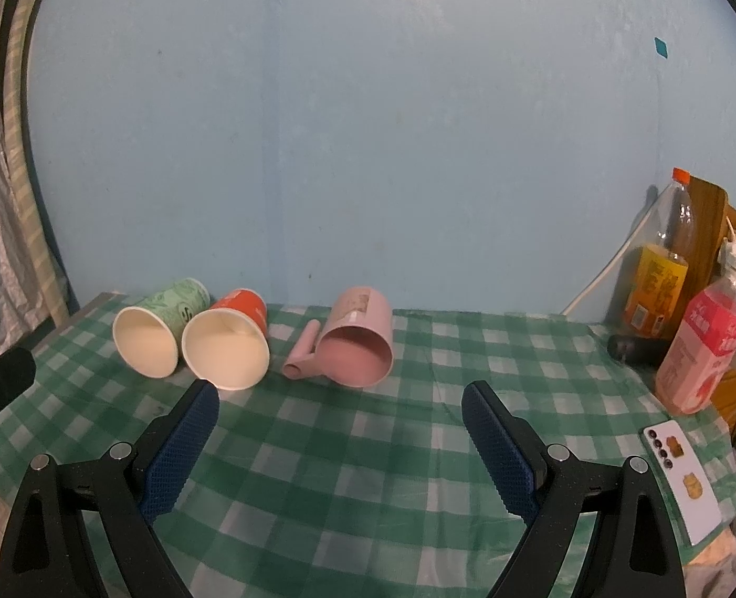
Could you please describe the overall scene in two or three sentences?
A table with a patterned cloth stands against a light blue wall, with black gripper fingers reaching in from the bottom of the view. Several drinking vessels are on the left and in the middle of the table. Bottles and a few other items are gathered on the right.
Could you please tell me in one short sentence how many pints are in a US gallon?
There are eight pints in a US gallon.
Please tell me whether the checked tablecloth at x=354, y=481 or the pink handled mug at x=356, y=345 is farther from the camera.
The pink handled mug
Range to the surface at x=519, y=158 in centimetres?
33.8 cm
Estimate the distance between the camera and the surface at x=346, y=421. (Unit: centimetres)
27.3 cm
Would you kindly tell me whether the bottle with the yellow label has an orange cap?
Yes, it does.
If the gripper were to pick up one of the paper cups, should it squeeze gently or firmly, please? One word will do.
Gently
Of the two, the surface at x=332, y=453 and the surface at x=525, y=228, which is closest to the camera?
The surface at x=332, y=453
